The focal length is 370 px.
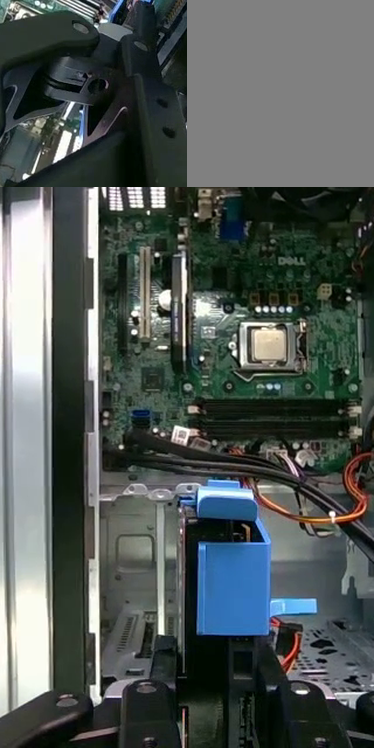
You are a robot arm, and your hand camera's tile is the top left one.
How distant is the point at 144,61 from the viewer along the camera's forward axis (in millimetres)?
107

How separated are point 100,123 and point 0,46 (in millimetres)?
36

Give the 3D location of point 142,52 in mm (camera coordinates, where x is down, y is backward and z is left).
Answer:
(-13, -112, -15)

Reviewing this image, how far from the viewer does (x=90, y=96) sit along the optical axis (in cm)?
11.4

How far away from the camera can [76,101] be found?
110 millimetres

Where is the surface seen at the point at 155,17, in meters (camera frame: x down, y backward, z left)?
(-0.030, -0.141, -0.024)

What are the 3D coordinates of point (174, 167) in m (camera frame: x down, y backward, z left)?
(0.015, -0.074, -0.016)

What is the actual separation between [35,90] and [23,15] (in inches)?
14.33

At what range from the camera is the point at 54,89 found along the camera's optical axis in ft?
0.36

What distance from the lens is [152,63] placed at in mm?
108

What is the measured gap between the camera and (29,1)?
1.464ft

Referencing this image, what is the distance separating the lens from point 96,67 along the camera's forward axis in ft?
0.37

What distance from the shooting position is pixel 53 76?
10.9 centimetres

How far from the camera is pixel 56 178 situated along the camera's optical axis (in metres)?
0.07
